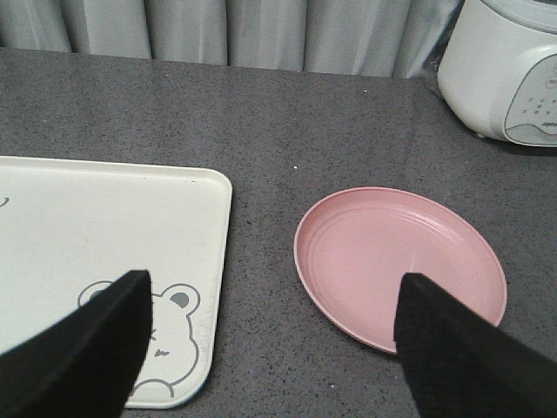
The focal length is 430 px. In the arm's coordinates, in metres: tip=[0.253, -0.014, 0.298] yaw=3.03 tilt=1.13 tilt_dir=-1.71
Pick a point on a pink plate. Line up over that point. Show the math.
Pink plate: at (362, 237)
Spot straight below the gripper: below the image
Offset right in the image ≈ 0.109 m
Offset up in the image ≈ 0.219 m
Image right, in the arm's axes = (cos(yaw), sin(yaw)) = (cos(3.03), sin(3.03)) = (-0.994, 0.111)
Image up, in the arm's axes = (-sin(yaw), cos(yaw)) = (-0.111, -0.994)
Move = offset right × image right + offset up × image up = 0.109 × (-0.994, 0.111) + 0.219 × (-0.111, -0.994) = (-0.133, -0.206) m
New position = tip + move = (0.253, -0.014) + (-0.133, -0.206) = (0.120, -0.220) m
Length of the move = √((-0.133)² + (-0.206)²) = 0.245 m
Lined up before moving (within 0.02 m)? 0.245 ≥ 0.02, so no
